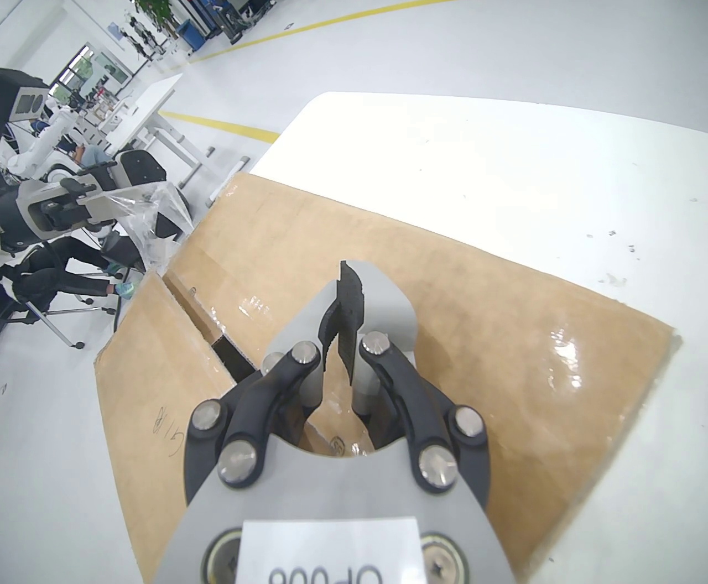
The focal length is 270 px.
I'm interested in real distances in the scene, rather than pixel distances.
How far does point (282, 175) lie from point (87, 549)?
2.084m

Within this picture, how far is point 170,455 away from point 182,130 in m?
3.935

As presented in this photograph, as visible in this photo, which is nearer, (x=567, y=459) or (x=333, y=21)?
(x=567, y=459)

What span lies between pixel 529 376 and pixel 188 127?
3.907 metres

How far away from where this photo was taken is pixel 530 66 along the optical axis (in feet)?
3.691

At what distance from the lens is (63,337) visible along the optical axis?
193.9 cm

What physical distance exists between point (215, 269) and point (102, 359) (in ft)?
0.519

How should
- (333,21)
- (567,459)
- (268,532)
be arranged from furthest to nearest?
(333,21) → (567,459) → (268,532)

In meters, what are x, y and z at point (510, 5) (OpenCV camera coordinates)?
(0.989, -1.619, 1.366)

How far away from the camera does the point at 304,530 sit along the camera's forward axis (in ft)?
0.153

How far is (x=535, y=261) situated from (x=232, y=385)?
278mm

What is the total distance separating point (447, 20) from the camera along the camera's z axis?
1.581 meters

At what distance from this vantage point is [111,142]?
1.618 m

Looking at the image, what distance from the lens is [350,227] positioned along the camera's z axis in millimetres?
153

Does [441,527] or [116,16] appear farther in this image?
[116,16]

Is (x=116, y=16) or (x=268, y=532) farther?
(x=116, y=16)

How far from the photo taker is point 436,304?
109mm

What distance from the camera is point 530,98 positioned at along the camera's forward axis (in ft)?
3.470

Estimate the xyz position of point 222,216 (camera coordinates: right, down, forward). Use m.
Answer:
(-0.107, -0.058, 0.234)

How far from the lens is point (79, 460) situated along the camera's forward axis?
57.72 inches

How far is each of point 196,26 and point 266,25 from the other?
5.438 feet

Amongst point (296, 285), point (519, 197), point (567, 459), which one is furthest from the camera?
point (519, 197)

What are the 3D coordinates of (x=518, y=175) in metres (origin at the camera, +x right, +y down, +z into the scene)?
(0.200, -0.121, 0.289)
